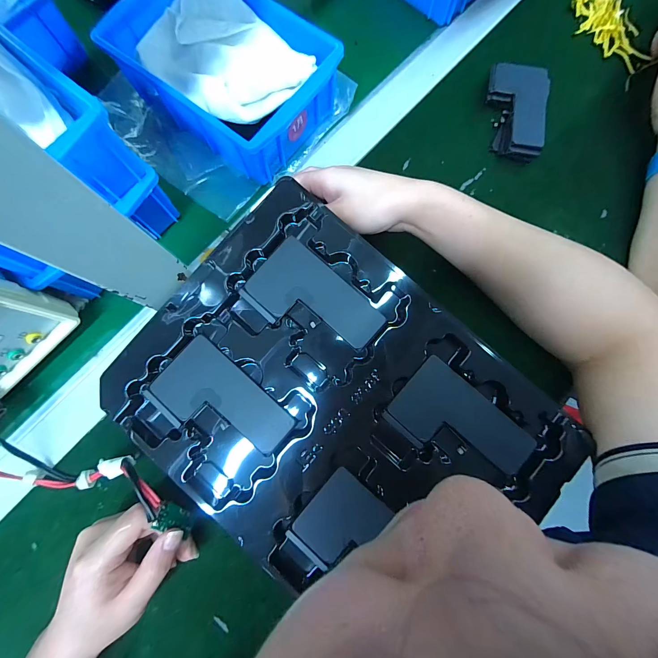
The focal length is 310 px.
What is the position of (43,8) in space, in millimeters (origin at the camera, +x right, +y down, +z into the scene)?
(-278, -312, 301)

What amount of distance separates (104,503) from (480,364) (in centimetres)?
32.9

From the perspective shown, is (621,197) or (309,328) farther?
(621,197)

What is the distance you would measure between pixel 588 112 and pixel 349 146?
0.866 feet

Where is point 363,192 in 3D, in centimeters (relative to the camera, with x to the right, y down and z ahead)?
(2.8, -10.9, 24.7)

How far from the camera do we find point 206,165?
0.33 meters

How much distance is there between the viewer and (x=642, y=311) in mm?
222

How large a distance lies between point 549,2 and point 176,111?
1.452 ft

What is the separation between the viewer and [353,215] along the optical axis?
25.7 centimetres

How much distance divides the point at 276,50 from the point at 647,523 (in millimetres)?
461

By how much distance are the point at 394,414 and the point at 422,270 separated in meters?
0.15

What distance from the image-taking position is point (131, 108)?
0.34 meters

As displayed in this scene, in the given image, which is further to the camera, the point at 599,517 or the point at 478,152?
the point at 478,152

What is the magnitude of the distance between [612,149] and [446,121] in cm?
17.2

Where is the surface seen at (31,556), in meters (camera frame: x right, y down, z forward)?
(-0.247, 0.189, 0.256)

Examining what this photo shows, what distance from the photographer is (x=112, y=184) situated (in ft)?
0.77

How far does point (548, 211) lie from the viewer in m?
0.31

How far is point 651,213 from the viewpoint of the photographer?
0.28 metres

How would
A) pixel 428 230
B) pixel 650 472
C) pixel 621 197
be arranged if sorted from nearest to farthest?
pixel 650 472, pixel 428 230, pixel 621 197

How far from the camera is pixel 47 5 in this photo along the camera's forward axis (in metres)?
0.30

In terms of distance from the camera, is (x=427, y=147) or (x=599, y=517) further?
(x=427, y=147)

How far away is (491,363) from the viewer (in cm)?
21.7

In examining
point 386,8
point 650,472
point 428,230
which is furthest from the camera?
point 386,8
